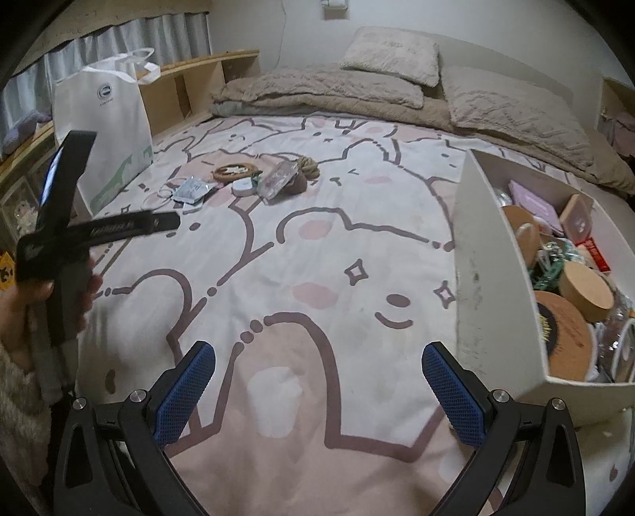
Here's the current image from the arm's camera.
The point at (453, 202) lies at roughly 34.9 centimetres from the camera.
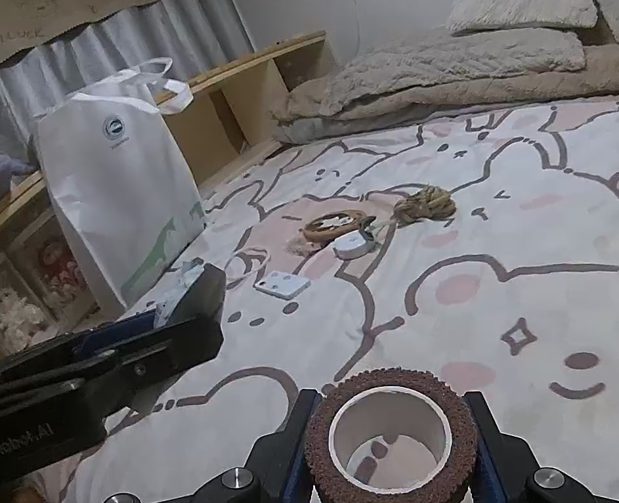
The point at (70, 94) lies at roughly 53.3 centimetres from the camera.
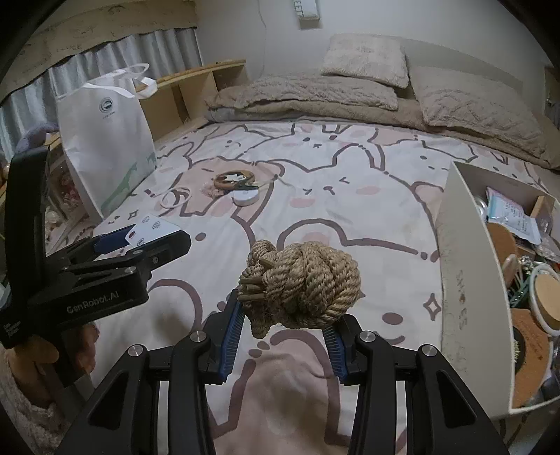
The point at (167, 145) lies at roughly 70.7 centimetres from the camera.
